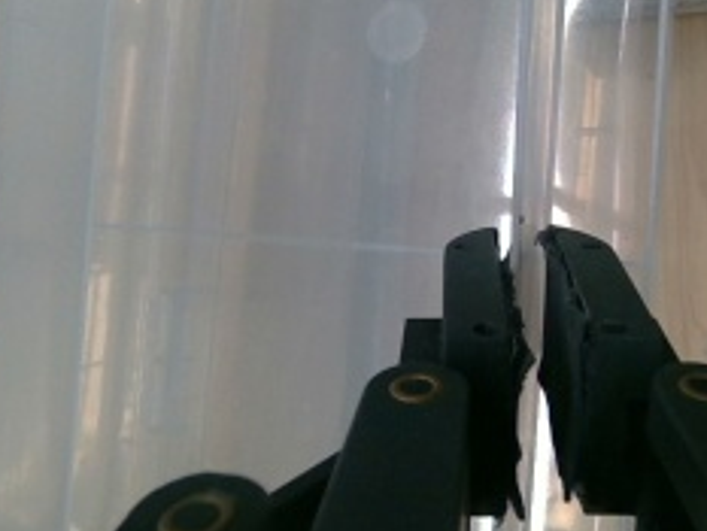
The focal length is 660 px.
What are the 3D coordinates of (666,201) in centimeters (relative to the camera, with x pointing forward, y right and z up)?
(24.3, 12.3, 2.5)

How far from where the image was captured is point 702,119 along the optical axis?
23.7 centimetres

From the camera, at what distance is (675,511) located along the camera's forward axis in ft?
0.21

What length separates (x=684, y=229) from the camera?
240 mm

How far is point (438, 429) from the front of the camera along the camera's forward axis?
0.218 feet

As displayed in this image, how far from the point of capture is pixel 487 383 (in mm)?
81

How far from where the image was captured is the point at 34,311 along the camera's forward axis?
232mm

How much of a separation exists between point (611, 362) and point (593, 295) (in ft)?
0.04

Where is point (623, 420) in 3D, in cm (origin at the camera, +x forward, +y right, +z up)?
(7.5, 3.2, -1.8)

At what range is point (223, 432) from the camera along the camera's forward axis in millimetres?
259

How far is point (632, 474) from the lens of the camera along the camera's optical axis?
0.07 metres

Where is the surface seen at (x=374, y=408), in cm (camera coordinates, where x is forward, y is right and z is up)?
(7.2, 0.3, -1.5)

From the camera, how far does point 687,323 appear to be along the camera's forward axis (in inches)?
9.42
